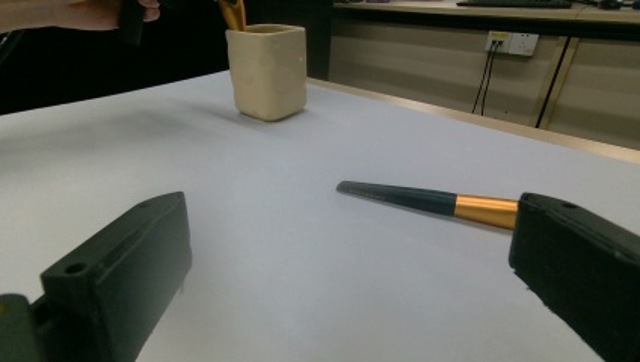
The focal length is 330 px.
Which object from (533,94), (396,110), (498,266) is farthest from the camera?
(533,94)

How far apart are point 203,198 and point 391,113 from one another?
0.942 feet

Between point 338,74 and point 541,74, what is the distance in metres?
0.921

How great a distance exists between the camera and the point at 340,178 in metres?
0.309

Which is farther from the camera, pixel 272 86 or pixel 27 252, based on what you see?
pixel 272 86

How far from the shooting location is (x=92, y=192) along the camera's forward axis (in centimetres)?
29.1

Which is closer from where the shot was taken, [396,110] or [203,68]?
[396,110]

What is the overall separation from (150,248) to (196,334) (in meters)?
0.126

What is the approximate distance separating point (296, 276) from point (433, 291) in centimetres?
8.4

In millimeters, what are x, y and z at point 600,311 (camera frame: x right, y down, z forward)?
(56, 26, 65)

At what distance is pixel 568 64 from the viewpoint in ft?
3.833

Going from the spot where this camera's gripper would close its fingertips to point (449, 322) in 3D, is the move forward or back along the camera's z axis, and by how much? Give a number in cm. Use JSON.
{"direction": "forward", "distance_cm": 6.5}

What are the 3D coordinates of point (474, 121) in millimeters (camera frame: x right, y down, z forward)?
(229, -86, 479)

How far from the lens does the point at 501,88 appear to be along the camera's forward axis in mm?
1325

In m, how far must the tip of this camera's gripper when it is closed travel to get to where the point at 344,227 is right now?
0.139

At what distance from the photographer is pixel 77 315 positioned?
5.4 centimetres

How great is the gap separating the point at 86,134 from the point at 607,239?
485 millimetres

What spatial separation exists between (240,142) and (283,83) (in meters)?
0.096

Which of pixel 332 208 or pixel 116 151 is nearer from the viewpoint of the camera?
pixel 332 208

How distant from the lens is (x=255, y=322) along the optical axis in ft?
0.585

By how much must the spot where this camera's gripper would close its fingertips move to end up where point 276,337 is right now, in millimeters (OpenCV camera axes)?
(-31, 76, 58)

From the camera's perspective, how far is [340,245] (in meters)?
0.231

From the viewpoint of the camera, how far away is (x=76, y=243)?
23.3 centimetres

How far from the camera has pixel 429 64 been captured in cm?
145.4

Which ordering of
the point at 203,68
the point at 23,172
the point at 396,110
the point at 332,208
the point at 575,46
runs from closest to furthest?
the point at 332,208
the point at 23,172
the point at 396,110
the point at 203,68
the point at 575,46

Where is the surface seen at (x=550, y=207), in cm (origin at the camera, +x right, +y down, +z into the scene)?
(5.6, 0.7, 7.8)

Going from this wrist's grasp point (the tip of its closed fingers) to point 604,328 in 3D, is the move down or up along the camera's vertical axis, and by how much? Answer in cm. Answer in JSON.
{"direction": "down", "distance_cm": 2.3}
